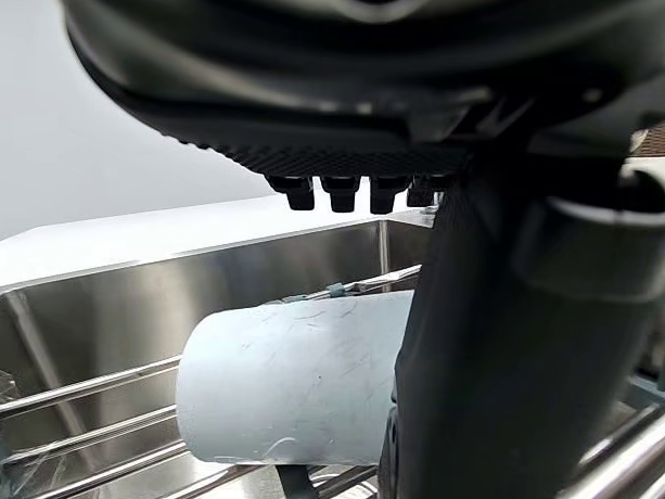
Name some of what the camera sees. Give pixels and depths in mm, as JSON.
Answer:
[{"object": "cup", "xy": [293, 391], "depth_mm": 123}]

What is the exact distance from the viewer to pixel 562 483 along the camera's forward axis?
60 millimetres

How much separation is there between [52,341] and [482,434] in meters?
0.384

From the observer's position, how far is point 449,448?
0.063 metres

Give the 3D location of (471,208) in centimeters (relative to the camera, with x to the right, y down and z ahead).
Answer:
(2.4, -0.7, 5.5)

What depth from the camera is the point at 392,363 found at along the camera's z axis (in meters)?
0.115

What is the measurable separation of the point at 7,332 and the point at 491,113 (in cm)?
39.9

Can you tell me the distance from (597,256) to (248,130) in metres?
0.056

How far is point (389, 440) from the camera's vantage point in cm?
10.7

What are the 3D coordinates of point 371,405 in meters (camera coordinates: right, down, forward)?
(0.014, 0.056, 0.114)

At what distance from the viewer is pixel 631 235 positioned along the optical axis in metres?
0.042

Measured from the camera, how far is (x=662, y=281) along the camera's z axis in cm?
4.7

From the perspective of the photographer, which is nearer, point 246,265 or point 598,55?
point 598,55

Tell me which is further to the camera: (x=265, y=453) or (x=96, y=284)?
(x=96, y=284)

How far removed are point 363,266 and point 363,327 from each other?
323 millimetres

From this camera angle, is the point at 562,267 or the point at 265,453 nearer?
the point at 562,267

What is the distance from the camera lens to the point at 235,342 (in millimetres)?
140

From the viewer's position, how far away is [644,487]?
10.3cm
